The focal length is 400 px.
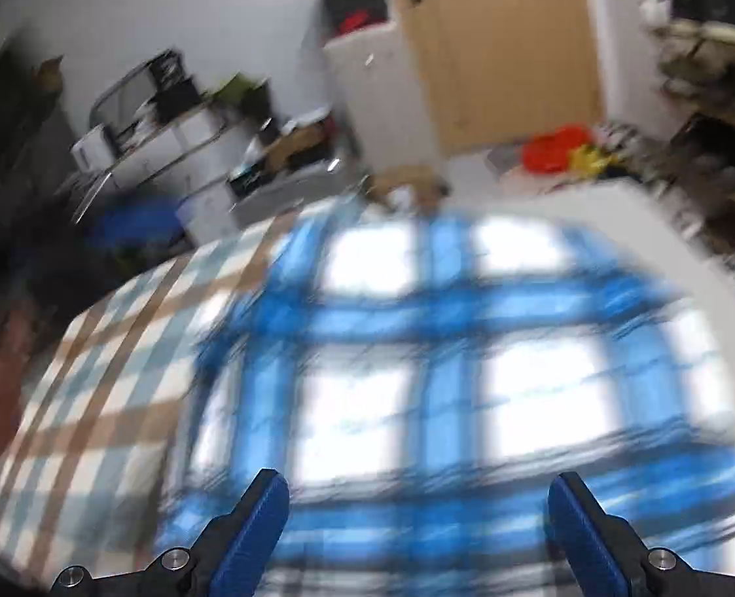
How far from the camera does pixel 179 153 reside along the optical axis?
1.443m

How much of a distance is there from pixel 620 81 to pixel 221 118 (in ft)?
5.542

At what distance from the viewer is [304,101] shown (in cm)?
165.6

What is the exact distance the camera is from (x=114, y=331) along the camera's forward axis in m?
0.642

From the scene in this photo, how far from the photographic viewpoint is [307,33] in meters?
1.466

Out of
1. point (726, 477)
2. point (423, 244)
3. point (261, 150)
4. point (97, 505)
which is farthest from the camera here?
point (261, 150)

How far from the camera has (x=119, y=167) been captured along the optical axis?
4.748ft

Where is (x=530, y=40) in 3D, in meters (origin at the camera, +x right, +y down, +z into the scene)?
(0.632, -1.141, 1.382)

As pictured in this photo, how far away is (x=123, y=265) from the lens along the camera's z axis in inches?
71.51

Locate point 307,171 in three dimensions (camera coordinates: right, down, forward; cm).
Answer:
(-20.2, -41.6, 127.3)

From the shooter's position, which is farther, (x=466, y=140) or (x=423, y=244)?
(x=466, y=140)

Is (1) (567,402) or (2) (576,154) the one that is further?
(2) (576,154)

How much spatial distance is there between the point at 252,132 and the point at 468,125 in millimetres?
943

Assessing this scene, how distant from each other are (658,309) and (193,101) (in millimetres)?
1723

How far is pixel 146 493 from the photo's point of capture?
316 millimetres

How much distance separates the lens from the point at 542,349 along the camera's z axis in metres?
0.155

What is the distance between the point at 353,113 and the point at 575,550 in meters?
1.454

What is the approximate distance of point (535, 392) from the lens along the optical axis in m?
0.140

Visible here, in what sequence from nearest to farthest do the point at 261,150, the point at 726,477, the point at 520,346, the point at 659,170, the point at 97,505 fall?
the point at 726,477 → the point at 520,346 → the point at 97,505 → the point at 659,170 → the point at 261,150

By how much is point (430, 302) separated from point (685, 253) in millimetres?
205

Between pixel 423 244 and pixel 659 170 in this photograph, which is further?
pixel 659 170

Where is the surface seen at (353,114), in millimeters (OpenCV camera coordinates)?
(-67, -653, 1336)
